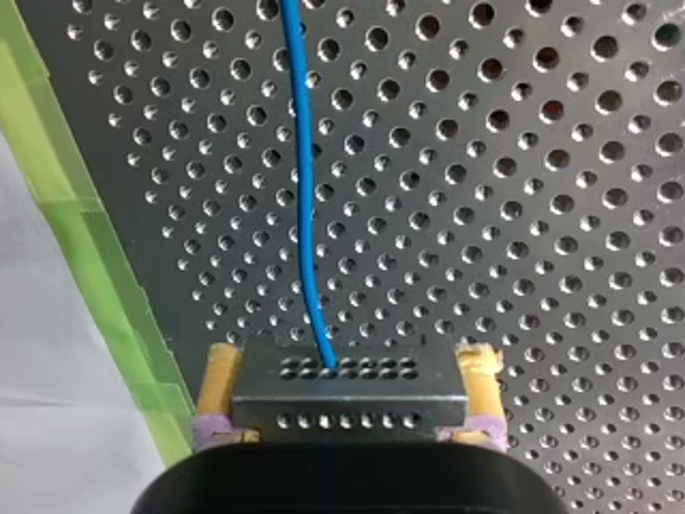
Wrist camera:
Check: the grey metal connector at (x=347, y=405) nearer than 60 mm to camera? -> nope
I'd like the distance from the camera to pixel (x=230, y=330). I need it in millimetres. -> 358 mm
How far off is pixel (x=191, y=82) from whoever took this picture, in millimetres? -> 282 mm
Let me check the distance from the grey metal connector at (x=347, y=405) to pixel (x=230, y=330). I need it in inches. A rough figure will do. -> 10 in
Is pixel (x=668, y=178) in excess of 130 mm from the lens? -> yep
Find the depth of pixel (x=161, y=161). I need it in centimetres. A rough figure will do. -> 31 cm
